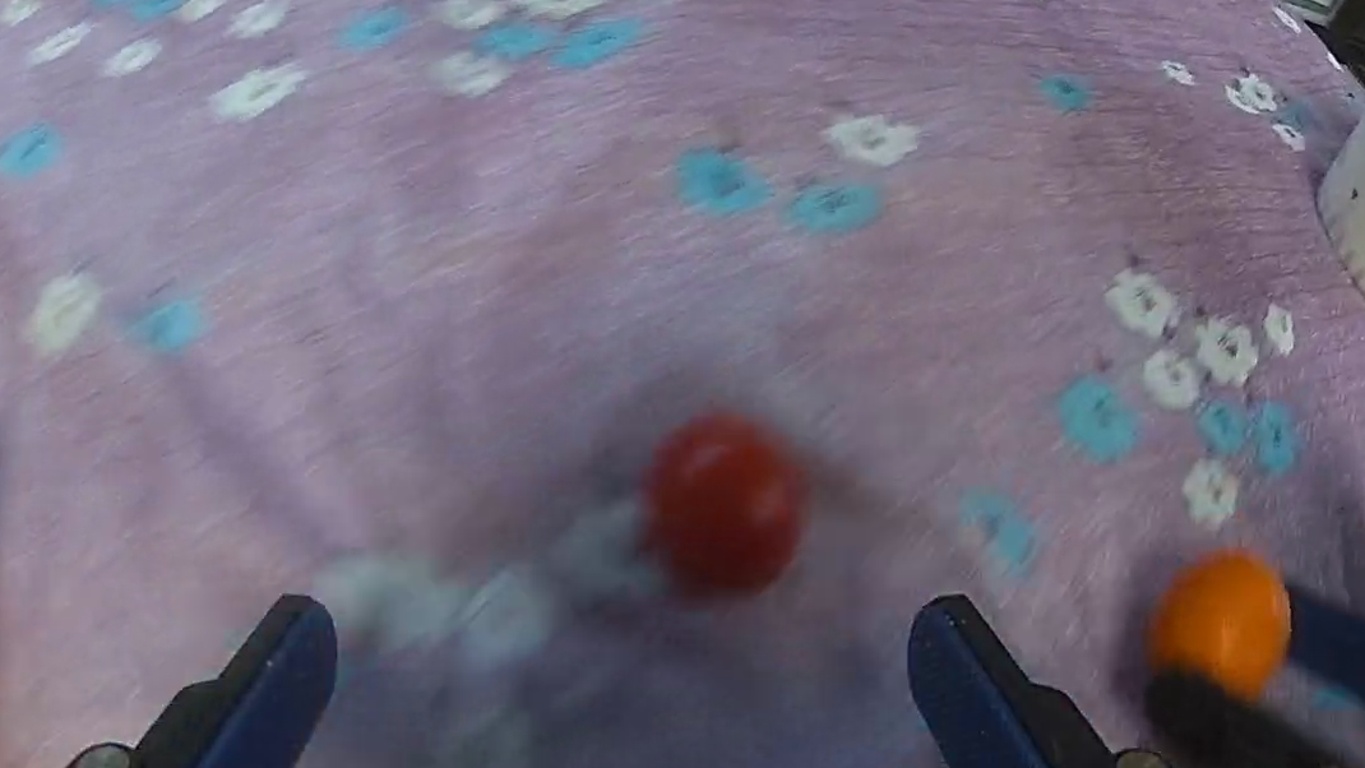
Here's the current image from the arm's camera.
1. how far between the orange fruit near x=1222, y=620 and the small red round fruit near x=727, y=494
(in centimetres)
Close to 10.5 centimetres.
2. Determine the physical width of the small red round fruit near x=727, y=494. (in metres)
Best guess: 0.028 metres.
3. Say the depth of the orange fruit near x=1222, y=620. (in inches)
It's about 4.5 inches away.
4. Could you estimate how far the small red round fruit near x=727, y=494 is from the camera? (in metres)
Looks like 0.129 metres.
